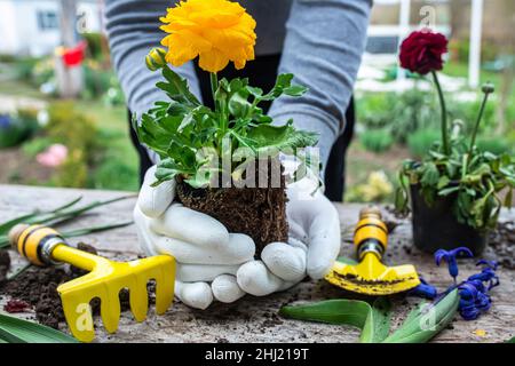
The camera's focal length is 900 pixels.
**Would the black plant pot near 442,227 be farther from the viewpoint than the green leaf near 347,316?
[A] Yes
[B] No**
A

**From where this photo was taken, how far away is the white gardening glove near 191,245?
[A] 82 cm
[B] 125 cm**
A

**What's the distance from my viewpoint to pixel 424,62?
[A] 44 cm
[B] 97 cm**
B

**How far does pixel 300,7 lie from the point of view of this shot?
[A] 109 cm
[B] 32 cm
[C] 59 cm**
A

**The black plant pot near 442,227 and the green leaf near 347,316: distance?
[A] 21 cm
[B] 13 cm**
A

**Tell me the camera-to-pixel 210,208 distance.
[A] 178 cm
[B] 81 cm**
B

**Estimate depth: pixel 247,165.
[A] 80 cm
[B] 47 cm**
A

